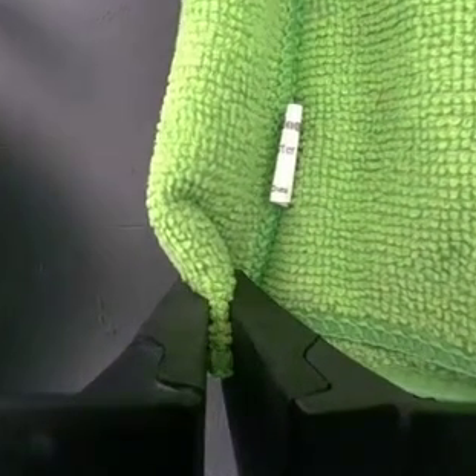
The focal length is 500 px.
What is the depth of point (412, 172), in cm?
9.4
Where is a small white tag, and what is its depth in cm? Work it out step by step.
Pixel: (282, 189)
Edges: (279, 204), (296, 104)
Size in pixels = √((296 − 279)² + (204 − 104)²) = 101 px
Real size ≈ 2.3 cm
Distance from the camera = focal length × real size / size in pixels = 500 × 2.3 / 101 = 11.4 cm
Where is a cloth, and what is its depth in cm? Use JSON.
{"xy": [455, 253], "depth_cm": 8.9}
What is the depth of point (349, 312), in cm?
10.2
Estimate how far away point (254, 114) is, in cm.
10.7
